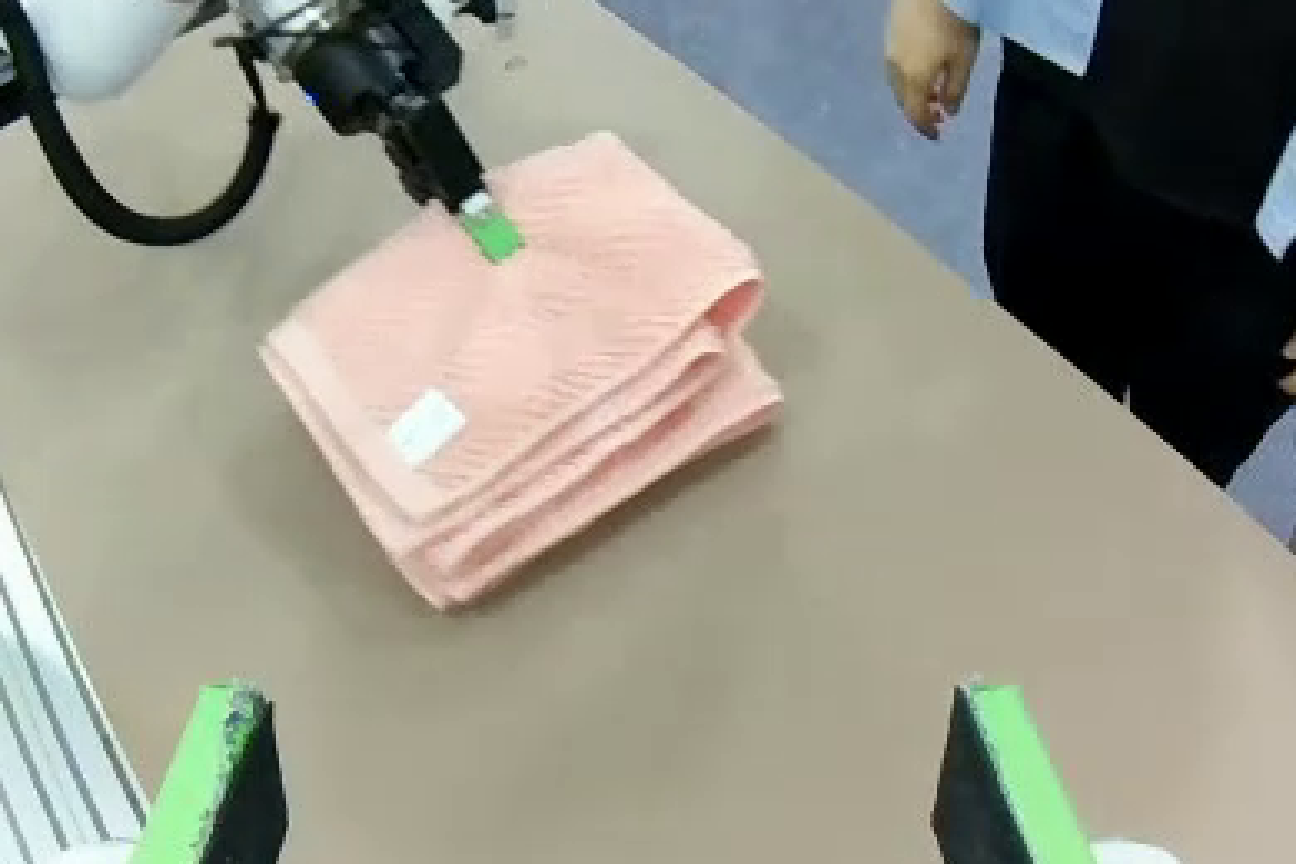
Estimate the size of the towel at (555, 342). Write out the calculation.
Physical span: about 25.8 cm
Edge pixels: (335, 475), (731, 237)
Span in the image = sqrt((731 - 335)^2 + (475 - 237)^2) = 462 px
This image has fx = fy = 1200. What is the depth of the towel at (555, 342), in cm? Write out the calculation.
Distance = focal length * physical span / span in the image = 1200 * 25.8 / 462 = 67.0 cm
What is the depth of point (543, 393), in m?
0.634
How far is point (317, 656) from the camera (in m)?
0.637
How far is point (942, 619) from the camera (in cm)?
61.4
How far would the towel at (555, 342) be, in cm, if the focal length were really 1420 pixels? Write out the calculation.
Distance = focal length * physical span / span in the image = 1420 * 25.8 / 462 = 79.3 cm
